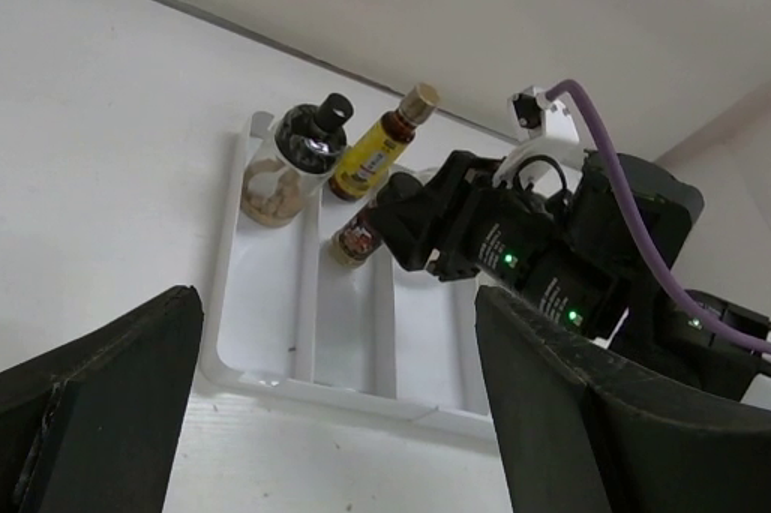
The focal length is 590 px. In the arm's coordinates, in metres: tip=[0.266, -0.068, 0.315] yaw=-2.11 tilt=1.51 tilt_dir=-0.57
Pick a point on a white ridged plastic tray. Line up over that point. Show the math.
White ridged plastic tray: at (374, 338)
Spot straight below the gripper: (99, 504)
Error right in the picture ≈ 0.205 m
Error up in the picture ≈ 0.164 m
Picture right, in the arm's axes = (cos(yaw), sin(yaw)) = (cos(-2.11), sin(-2.11)) = (-0.513, -0.858)
Picture up, in the arm's axes = (-sin(yaw), cos(yaw)) = (0.858, -0.513)
Move = error right × picture right + error up × picture up = 0.205 × (-0.513, -0.858) + 0.164 × (0.858, -0.513) = (0.036, -0.260) m
Goal = tip + move = (0.266, -0.068) + (0.036, -0.260) = (0.302, -0.328) m
Length of the move = √(0.036² + (-0.260)²) = 0.262 m
Lined up to begin with (within 0.02 m)? 0.262 ≥ 0.02, so no
